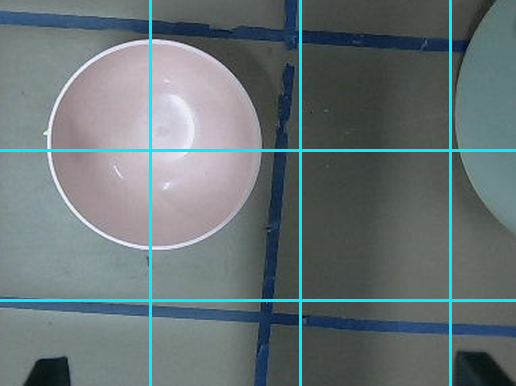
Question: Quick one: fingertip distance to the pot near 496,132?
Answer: 310 mm, roughly.

